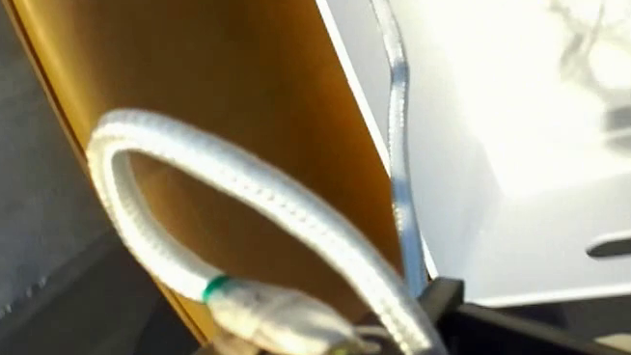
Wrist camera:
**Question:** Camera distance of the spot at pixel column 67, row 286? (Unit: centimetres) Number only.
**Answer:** 52.2

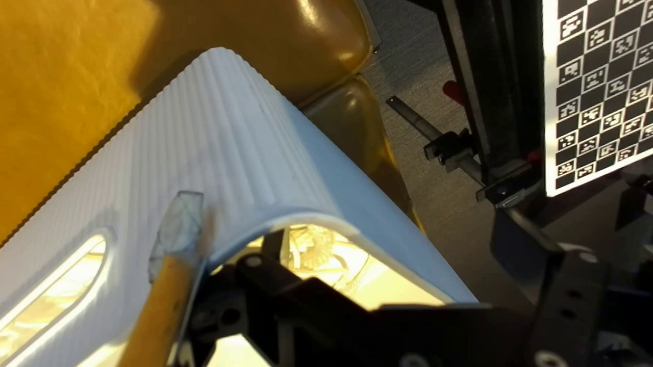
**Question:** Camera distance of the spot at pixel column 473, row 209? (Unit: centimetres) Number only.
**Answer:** 178.9

